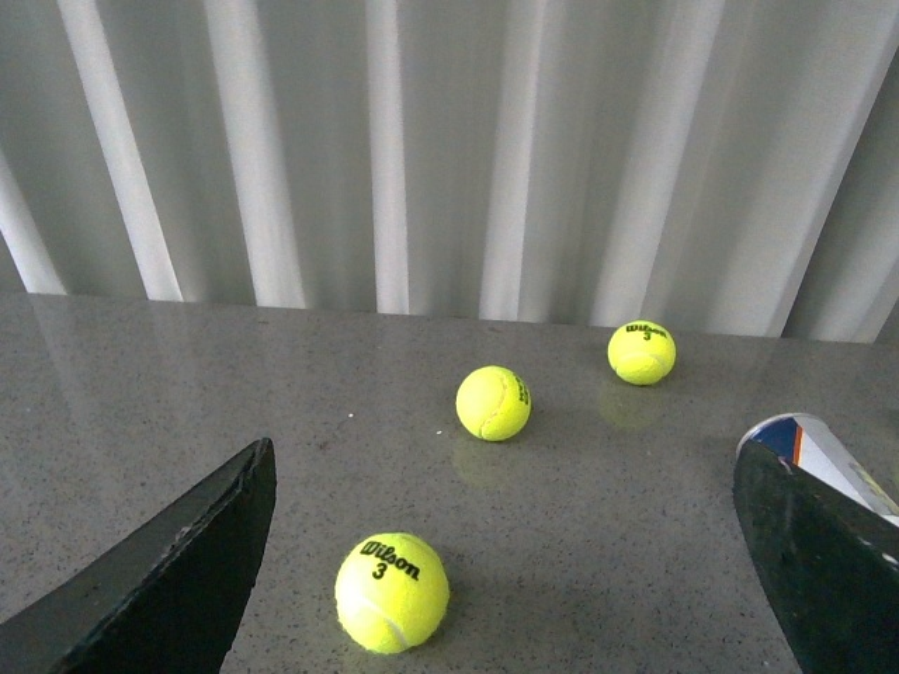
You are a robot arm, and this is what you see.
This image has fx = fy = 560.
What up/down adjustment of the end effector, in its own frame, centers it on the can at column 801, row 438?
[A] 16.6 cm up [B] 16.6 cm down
B
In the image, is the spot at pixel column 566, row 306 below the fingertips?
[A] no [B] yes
A
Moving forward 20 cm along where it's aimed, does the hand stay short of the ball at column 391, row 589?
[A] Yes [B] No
B
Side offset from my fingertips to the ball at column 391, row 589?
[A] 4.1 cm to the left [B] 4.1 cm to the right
A
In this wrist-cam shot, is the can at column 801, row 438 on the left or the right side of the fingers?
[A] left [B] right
B
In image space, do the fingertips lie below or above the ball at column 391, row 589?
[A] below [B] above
B
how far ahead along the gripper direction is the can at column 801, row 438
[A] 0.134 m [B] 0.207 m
B
